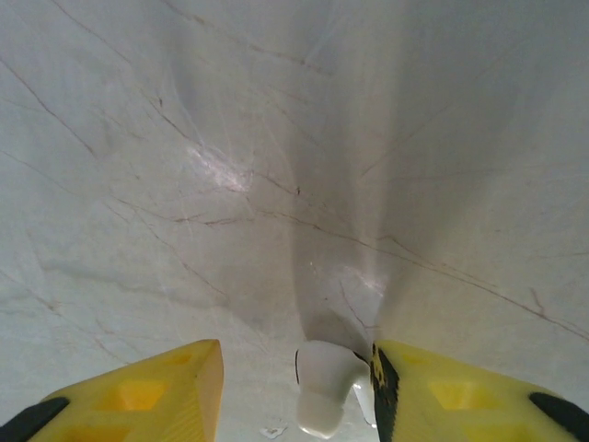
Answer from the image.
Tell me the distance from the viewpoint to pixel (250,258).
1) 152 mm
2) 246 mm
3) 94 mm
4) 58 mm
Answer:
3
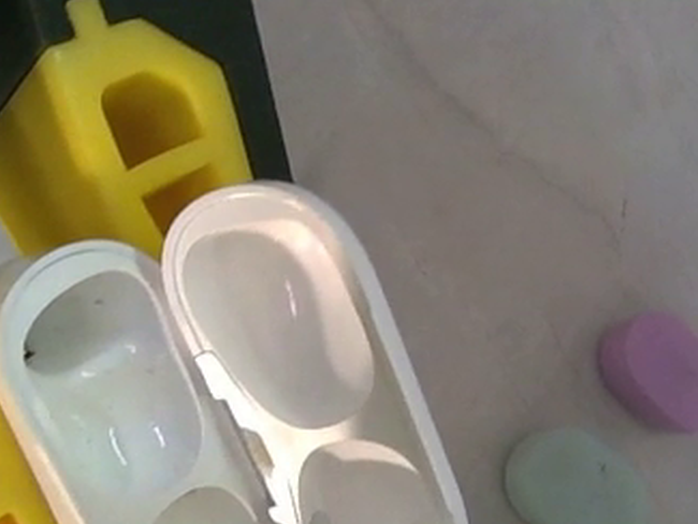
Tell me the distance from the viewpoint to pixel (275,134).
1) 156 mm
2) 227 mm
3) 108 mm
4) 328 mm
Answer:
3
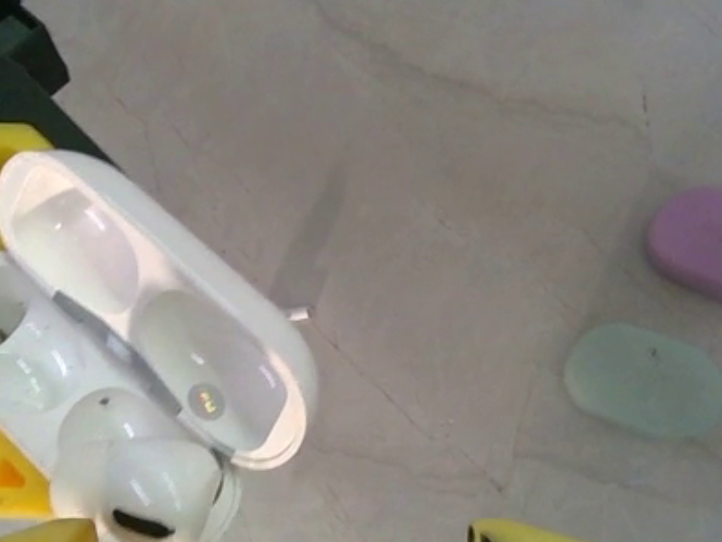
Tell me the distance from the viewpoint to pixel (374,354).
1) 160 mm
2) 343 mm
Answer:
2
